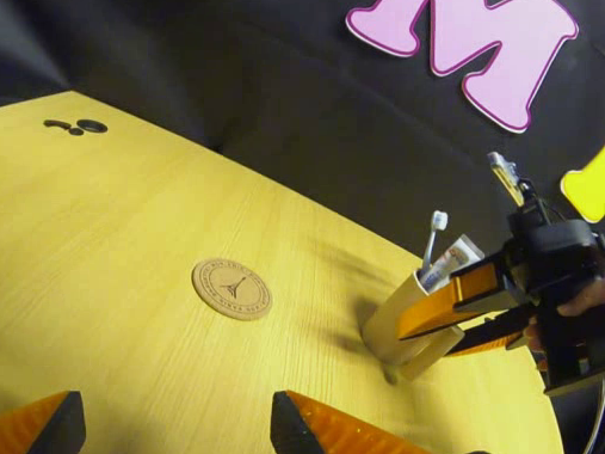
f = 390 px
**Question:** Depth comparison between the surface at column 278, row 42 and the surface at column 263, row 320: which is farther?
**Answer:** The surface at column 278, row 42

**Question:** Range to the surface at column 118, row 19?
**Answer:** Approx. 21 inches

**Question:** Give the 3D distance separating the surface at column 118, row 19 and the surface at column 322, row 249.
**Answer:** Approx. 22 inches

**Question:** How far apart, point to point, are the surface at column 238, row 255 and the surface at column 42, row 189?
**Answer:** Approx. 10 inches

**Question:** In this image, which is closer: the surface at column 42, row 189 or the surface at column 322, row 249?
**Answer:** The surface at column 42, row 189

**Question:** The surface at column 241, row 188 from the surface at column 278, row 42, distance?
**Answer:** Approx. 11 inches

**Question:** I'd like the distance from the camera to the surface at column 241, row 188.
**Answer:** Approx. 24 inches

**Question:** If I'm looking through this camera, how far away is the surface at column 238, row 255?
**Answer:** Approx. 17 inches

